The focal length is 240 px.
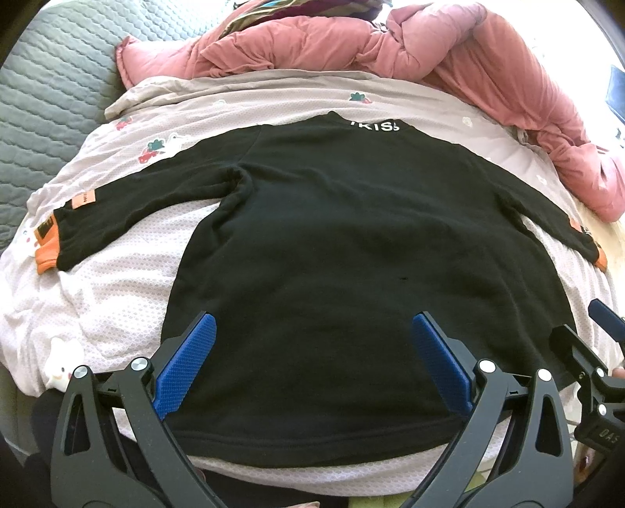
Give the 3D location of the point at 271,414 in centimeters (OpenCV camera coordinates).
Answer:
(-2.5, 10.2, 12.3)

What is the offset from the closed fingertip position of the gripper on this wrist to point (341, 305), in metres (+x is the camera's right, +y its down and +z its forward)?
(0.022, 0.005, 0.037)

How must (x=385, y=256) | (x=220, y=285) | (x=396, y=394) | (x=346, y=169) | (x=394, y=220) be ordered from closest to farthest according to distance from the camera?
(x=396, y=394) → (x=220, y=285) → (x=385, y=256) → (x=394, y=220) → (x=346, y=169)

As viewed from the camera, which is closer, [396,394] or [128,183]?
[396,394]

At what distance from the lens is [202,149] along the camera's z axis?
0.301 meters

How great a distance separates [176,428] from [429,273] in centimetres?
23.0

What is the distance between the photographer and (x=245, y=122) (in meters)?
0.373

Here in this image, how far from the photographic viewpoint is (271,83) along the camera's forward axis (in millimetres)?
481

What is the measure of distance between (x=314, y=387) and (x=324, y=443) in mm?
39

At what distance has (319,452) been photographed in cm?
10.7

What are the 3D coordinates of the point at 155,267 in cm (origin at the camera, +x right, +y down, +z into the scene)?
(-14.0, 1.6, 18.3)

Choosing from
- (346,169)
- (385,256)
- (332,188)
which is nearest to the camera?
(385,256)

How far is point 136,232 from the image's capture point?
0.206 meters

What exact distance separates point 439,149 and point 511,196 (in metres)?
0.147

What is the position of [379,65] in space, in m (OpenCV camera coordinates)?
(0.173, -0.470, 0.466)

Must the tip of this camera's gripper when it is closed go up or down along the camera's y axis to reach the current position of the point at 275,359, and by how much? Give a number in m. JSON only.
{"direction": "down", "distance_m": 0.036}

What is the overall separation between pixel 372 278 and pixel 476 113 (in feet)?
2.136

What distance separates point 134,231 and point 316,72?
53.3 centimetres

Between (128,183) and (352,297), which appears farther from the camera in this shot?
(128,183)

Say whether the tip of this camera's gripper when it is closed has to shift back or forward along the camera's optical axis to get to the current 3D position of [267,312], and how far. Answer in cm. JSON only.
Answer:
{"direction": "forward", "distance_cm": 2.9}

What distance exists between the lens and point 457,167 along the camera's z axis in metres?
0.316

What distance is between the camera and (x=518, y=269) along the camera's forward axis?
0.620ft

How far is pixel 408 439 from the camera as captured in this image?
0.358 ft

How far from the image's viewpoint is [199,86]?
0.473 meters

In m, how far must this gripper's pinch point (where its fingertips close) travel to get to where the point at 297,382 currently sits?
0.050

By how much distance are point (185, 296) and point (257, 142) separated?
241 millimetres
